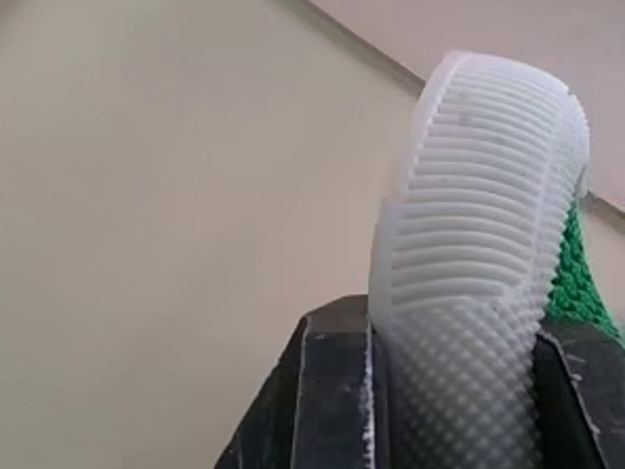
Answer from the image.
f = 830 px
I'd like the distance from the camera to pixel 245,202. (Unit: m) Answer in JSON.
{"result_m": 0.175}

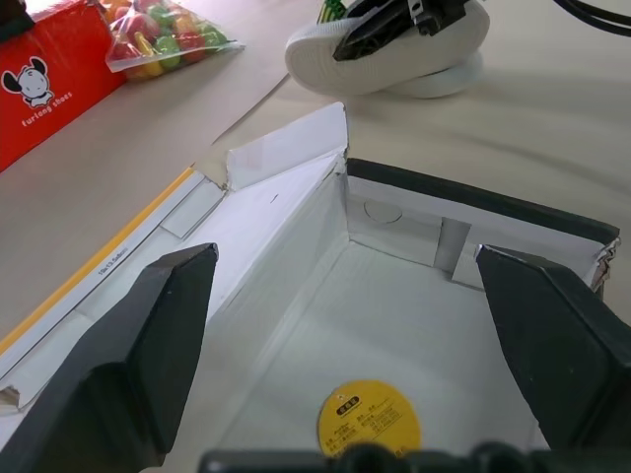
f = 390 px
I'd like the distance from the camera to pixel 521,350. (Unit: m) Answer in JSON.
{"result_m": 0.081}

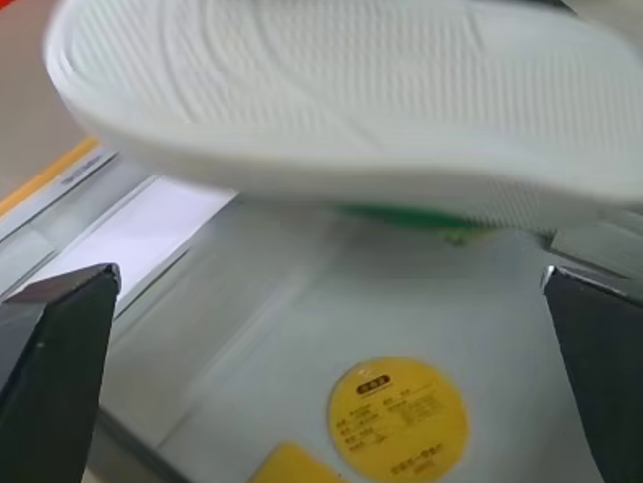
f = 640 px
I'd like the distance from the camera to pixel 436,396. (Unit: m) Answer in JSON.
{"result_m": 0.234}

